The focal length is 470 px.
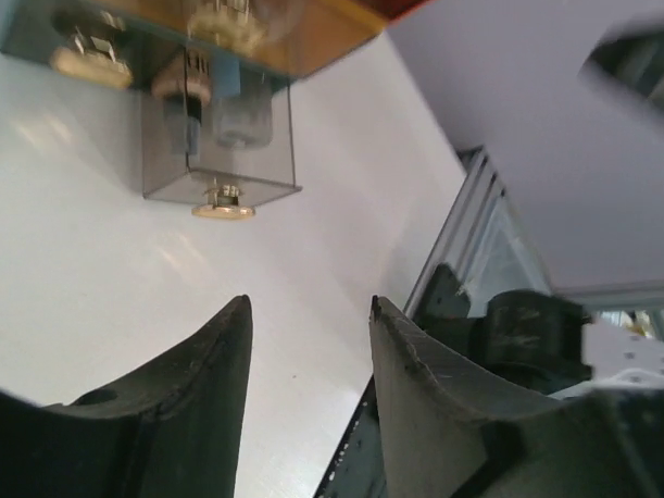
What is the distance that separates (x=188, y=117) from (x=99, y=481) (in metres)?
0.259

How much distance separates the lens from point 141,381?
0.266 ft

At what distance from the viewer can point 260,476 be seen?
0.330 meters

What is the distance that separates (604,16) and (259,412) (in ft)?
1.714

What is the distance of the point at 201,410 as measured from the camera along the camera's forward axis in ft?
0.257

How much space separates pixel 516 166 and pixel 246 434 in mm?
521

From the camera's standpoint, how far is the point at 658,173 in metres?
0.583

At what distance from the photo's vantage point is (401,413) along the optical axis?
0.298 ft

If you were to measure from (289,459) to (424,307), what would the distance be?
0.216 meters

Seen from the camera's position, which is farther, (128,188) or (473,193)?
(473,193)

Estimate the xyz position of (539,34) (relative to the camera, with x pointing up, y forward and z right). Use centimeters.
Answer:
(24.3, 53.3, 23.4)

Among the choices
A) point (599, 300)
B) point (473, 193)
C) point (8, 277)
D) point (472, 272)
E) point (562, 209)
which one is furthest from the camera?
point (599, 300)

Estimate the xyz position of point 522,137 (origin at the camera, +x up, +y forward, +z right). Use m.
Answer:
(0.148, 0.627, 0.252)

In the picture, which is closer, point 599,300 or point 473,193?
point 473,193

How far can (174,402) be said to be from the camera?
6.9 centimetres

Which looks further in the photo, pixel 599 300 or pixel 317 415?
pixel 599 300

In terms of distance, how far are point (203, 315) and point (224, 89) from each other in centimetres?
15.0

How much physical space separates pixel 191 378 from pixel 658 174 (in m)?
0.667

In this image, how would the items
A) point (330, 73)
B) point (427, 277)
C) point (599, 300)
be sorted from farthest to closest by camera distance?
point (599, 300) > point (427, 277) > point (330, 73)

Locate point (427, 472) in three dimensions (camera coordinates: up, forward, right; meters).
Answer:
(-0.034, 0.071, 0.014)

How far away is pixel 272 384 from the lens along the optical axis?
0.351 meters

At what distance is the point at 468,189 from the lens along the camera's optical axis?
62.1cm

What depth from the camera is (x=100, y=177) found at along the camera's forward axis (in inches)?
11.13
